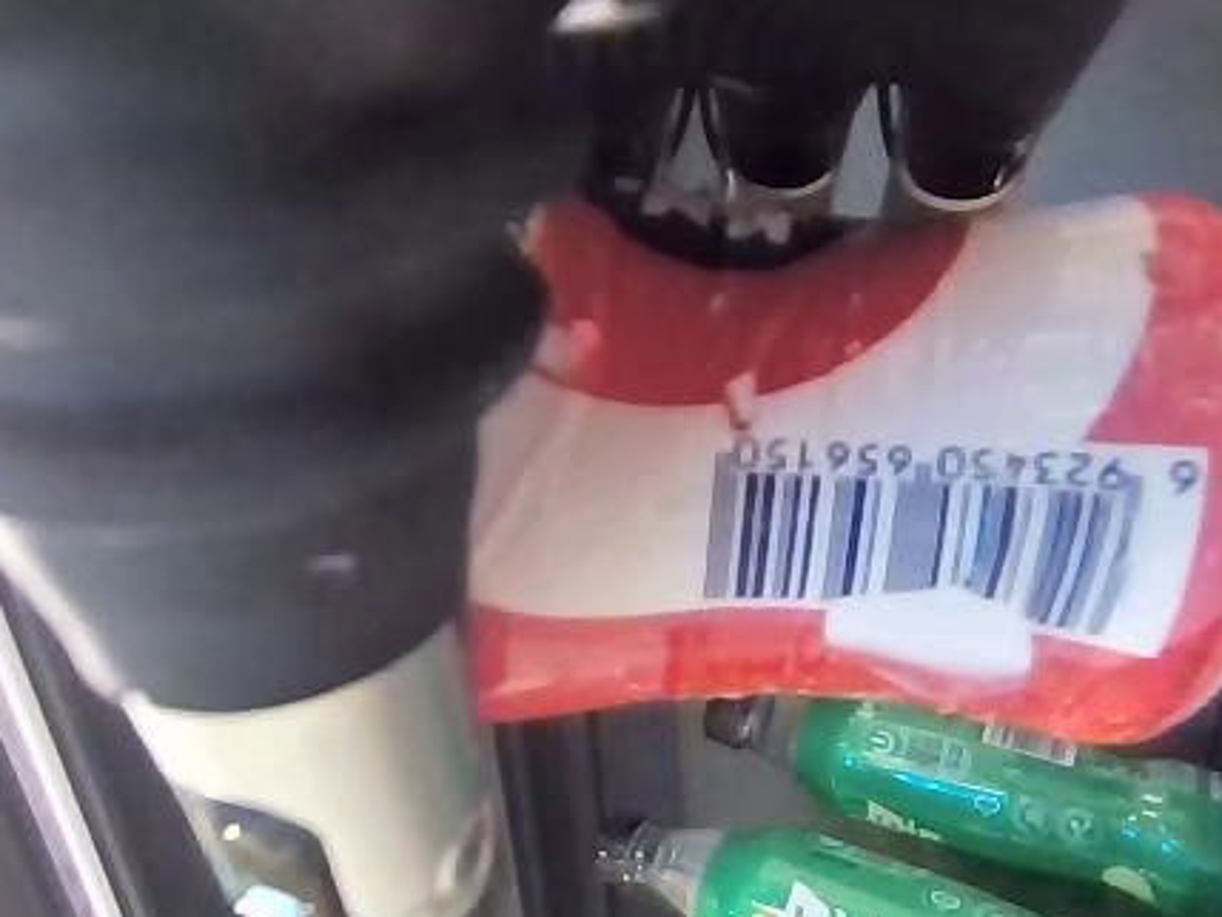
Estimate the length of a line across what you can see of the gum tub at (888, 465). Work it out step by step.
Real span ≈ 4.9 cm
Edges: (888, 226), (888, 693)
Span in pixels = 693 − 226 = 467 px
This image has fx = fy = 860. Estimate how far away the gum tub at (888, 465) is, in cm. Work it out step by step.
Distance from the camera = focal length × real span ÷ span in pixels = 860 × 4.9 ÷ 467 = 9.0 cm
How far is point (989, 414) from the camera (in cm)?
8.3
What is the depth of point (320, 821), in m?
0.070
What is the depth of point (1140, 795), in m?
0.297
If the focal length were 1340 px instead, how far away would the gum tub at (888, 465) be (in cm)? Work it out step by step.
Distance from the camera = focal length × real span ÷ span in pixels = 1340 × 4.9 ÷ 467 = 14.1 cm
